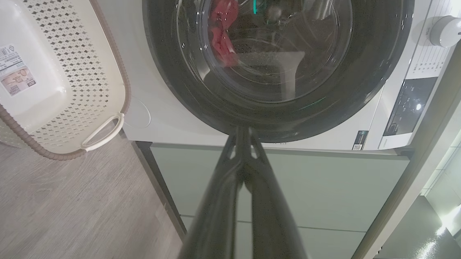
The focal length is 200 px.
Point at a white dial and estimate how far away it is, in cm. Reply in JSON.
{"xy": [445, 31], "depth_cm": 35.5}
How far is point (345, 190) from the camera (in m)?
0.674
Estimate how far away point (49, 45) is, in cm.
41.9
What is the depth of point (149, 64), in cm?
49.0
